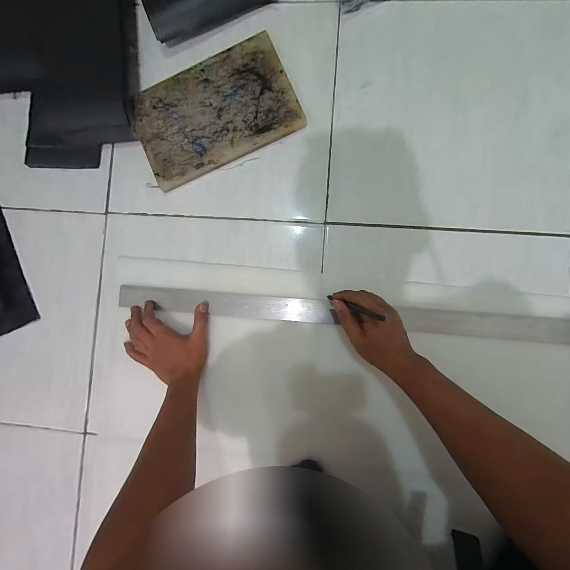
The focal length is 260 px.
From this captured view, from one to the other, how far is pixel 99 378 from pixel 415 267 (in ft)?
1.918

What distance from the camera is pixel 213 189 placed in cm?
46.7

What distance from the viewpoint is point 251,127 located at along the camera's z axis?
445mm

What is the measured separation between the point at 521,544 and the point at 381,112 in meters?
0.567

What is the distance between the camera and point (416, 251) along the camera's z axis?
439 mm

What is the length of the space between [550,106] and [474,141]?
0.395 ft

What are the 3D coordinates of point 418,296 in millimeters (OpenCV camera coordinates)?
(221, 19, 435)

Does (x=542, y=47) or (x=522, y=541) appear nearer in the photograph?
(x=522, y=541)

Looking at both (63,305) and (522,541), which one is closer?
(522,541)

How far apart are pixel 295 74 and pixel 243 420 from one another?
1.976 ft

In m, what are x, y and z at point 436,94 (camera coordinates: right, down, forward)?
(0.258, -0.324, 0.449)

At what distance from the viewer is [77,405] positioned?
18.52 inches

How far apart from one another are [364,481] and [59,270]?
0.631 meters

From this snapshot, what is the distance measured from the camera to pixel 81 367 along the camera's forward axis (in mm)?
473

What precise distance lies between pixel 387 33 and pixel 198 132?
0.371 meters

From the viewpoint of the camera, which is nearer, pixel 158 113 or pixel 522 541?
pixel 522 541

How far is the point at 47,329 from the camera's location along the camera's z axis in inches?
18.78

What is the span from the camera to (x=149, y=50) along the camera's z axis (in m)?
0.488

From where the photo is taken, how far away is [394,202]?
443mm

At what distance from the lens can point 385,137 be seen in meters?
0.444

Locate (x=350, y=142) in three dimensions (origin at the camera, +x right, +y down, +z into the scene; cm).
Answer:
(11.3, -24.5, 45.3)
